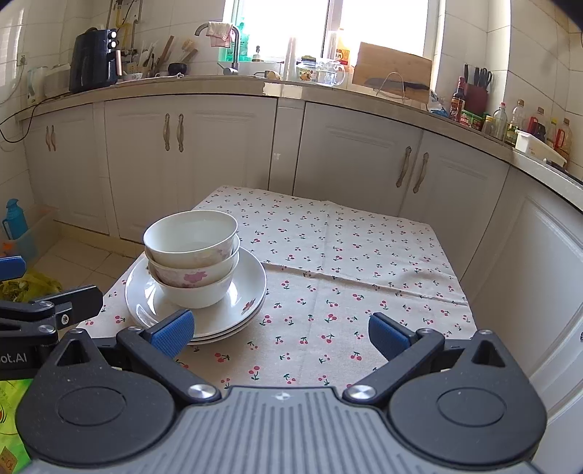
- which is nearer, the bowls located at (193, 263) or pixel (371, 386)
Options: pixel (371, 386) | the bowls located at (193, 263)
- pixel (371, 386)
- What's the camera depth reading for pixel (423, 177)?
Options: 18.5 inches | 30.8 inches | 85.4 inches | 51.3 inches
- 30.8 inches
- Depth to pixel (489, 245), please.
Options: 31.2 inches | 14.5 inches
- 31.2 inches
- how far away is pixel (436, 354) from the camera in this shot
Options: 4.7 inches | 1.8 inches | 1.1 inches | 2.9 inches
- 2.9 inches
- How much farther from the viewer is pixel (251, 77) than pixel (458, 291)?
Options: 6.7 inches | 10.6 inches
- 10.6 inches
